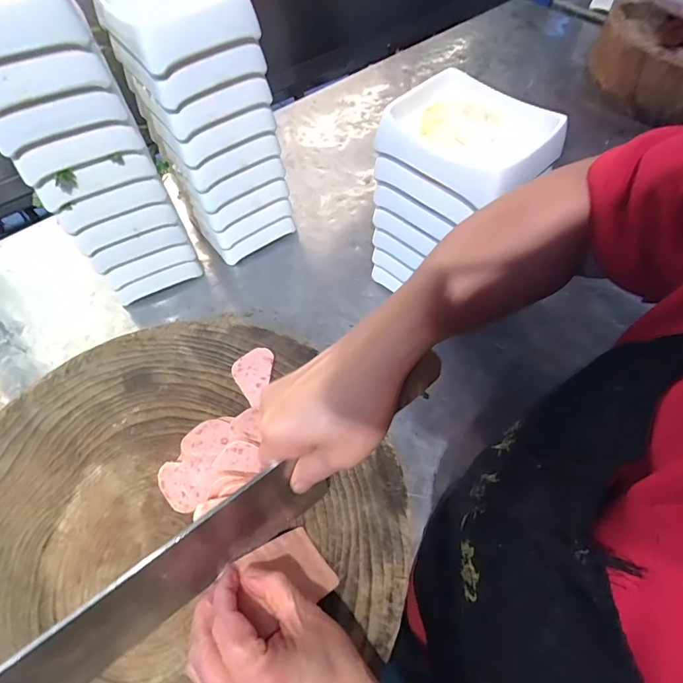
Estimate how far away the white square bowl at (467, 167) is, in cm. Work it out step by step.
Endpoints: (387, 106), (543, 172)
Actual size ≈ 17.3 cm
Apparent size = √((543 − 387)² + (172 − 106)²) = 169 px
Focal length ≈ 430 px
Depth = focal length × actual size ÷ apparent size = 430 × 17.3 ÷ 169 = 44.0 cm
